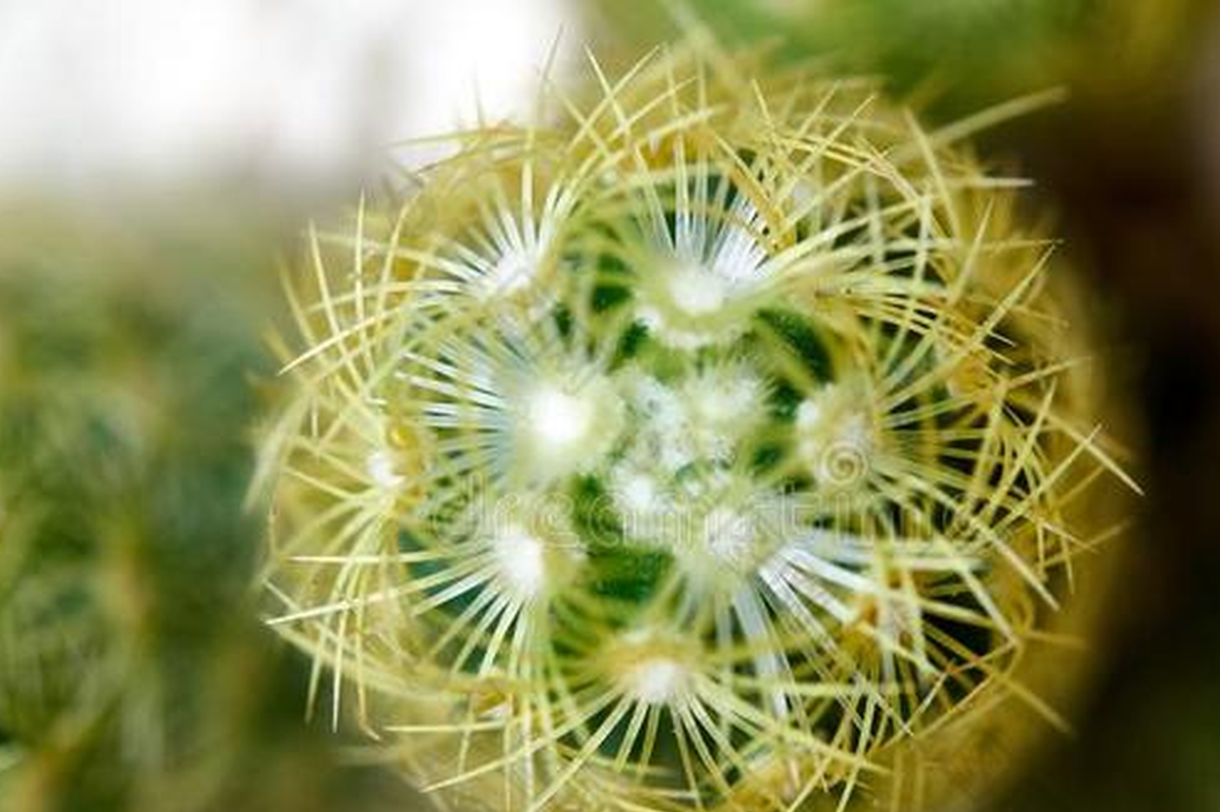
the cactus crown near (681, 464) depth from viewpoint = 7.0 centimetres
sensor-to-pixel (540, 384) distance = 7.1 centimetres
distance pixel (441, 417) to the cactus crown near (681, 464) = 0.7 centimetres
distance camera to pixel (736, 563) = 7.0 centimetres
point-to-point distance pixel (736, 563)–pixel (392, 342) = 1.1 centimetres
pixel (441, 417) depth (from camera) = 7.3 centimetres
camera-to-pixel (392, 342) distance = 7.4 centimetres
